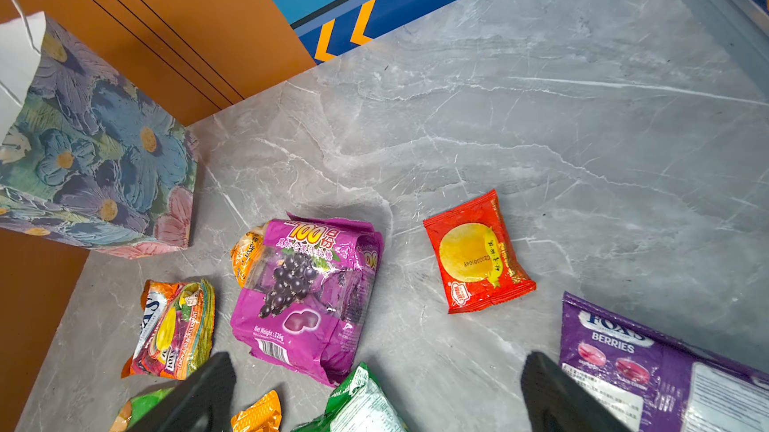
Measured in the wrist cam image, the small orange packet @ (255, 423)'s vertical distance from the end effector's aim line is 270 millimetres down.
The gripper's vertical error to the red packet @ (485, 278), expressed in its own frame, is 105 millimetres down.
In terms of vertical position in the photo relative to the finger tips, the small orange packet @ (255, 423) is further down.
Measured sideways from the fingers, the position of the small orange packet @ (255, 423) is 138 millimetres to the left.
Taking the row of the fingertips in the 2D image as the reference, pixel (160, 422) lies below it.
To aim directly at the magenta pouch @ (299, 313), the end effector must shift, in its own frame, down.
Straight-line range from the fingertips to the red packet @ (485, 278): 221 millimetres.
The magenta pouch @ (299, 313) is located 238 millimetres from the end effector's fingertips.
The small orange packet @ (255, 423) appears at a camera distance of 332 millimetres.
